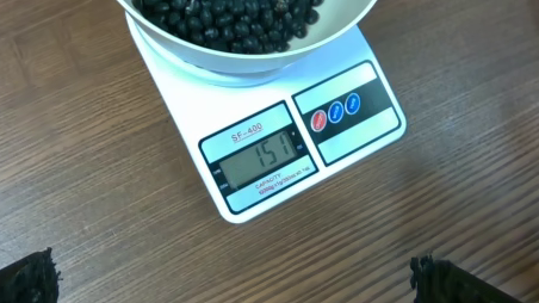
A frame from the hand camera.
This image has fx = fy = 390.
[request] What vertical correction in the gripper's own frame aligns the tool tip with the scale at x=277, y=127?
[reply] 3.8 centimeters down
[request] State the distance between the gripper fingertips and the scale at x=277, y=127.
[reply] 17.9 centimeters
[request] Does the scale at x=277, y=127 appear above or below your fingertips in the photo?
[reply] above
